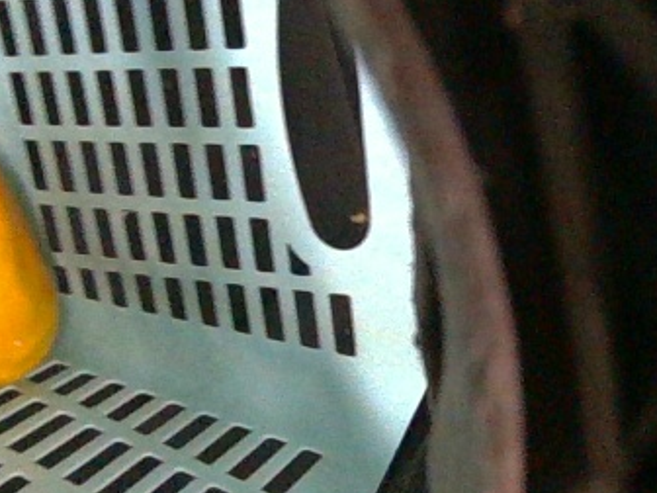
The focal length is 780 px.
[request] 0.2 metres — is pixel (221, 296) closer than that to the camera? Write 1 for yes and 0 for no.
[reply] 0
[request] 0.2 metres — is pixel (302, 360) closer than that to the camera? Write 1 for yes and 0 for no.
[reply] 0
[request] 0.6 metres — is pixel (14, 12) closer than that to the camera? Write 1 for yes and 0 for no.
[reply] 1
